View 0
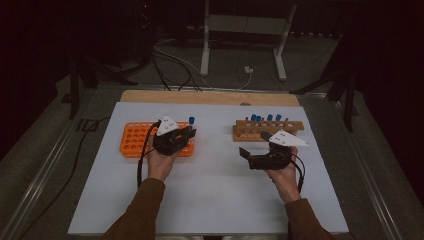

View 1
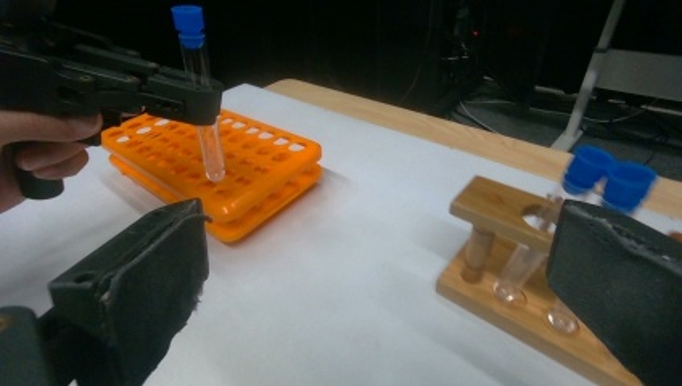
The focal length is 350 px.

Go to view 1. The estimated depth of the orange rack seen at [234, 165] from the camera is 32.0 cm.
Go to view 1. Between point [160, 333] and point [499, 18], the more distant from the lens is point [499, 18].
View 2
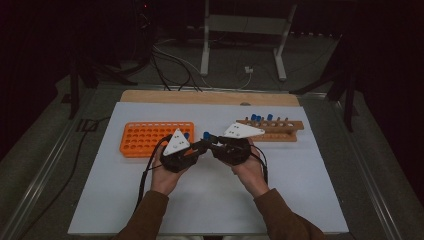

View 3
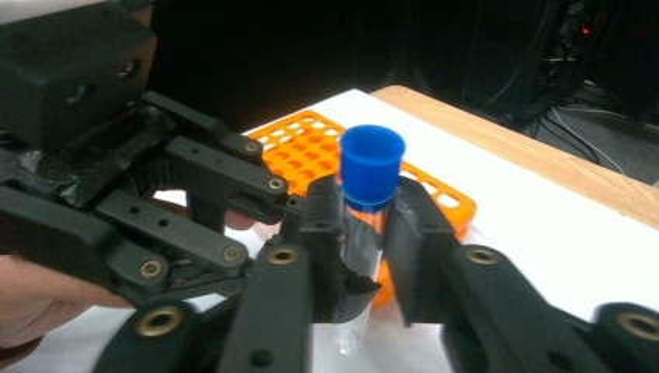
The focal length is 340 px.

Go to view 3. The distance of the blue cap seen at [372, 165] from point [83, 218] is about 8.6 cm.
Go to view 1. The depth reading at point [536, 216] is 19.3 cm.
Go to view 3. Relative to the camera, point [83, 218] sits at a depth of 9.7 cm.
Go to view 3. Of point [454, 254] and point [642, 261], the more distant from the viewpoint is point [642, 261].
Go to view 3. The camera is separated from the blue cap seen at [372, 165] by 6.8 cm.
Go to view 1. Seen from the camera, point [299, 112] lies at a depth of 51.3 cm.
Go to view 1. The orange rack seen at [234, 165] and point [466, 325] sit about 23.1 cm from each other.
